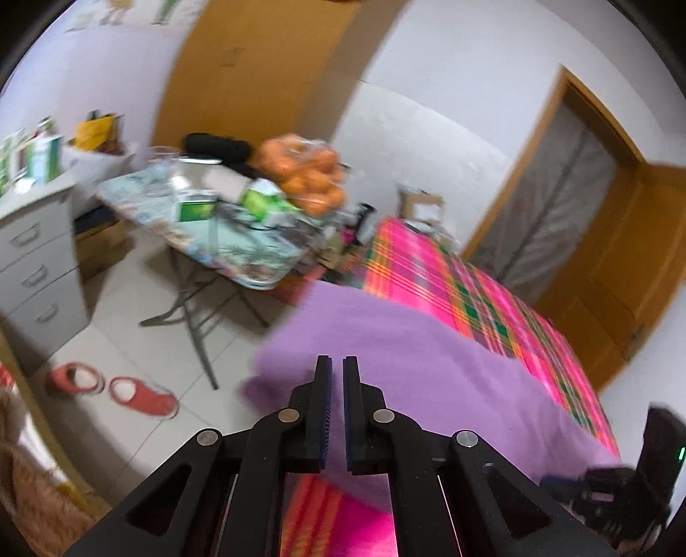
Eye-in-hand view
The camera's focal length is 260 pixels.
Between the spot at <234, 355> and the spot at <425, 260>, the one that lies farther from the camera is the spot at <234, 355>.
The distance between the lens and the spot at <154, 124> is 900 millimeters.
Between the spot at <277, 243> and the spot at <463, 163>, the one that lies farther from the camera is the spot at <463, 163>.
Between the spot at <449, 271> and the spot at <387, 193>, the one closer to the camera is the spot at <449, 271>.
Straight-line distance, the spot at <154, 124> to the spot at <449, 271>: 1514 millimeters.
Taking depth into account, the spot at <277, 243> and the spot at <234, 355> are 580 millimeters apart.
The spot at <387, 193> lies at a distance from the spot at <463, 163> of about 468 millimeters.
